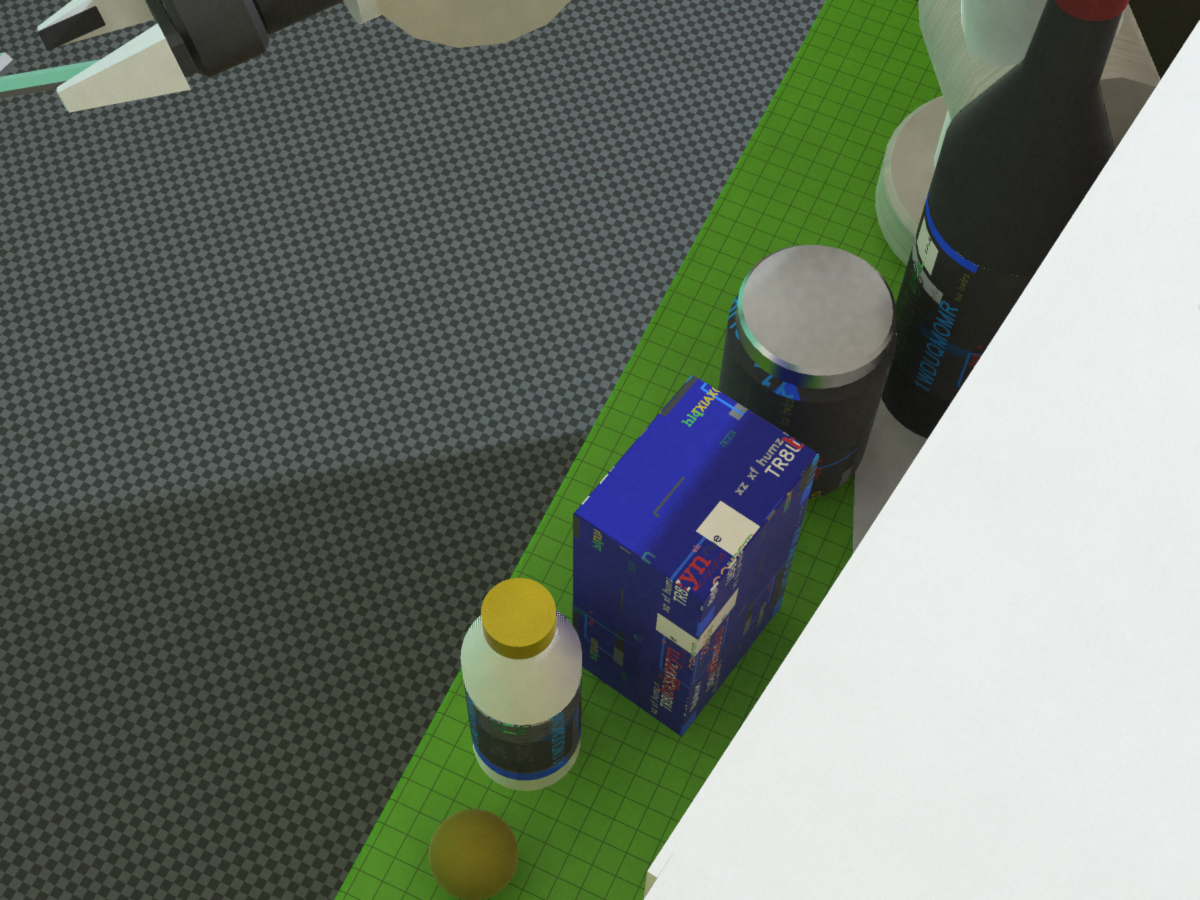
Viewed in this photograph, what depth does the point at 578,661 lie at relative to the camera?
712 mm

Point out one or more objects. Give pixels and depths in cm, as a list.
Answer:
- box (687, 551): 68.1 cm
- jar (813, 352): 76.6 cm

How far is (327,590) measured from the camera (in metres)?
1.609

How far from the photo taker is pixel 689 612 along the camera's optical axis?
688mm

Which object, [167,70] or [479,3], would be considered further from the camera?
[479,3]

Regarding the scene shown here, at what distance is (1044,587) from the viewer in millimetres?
518

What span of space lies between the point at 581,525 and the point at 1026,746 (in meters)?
0.246

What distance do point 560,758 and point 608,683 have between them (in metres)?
0.057

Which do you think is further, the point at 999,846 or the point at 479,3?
the point at 479,3

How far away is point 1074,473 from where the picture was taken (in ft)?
1.765

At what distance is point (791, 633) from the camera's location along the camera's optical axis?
2.731 feet

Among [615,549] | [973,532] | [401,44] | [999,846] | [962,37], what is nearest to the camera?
[999,846]

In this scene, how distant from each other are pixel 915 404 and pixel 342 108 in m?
1.184

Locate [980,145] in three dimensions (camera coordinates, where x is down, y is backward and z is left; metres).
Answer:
(-0.129, -0.718, -0.161)

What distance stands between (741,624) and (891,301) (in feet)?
0.536

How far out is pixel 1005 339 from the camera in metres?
0.563

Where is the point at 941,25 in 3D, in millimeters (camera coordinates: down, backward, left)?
(-214, -855, -172)

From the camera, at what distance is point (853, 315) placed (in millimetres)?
777
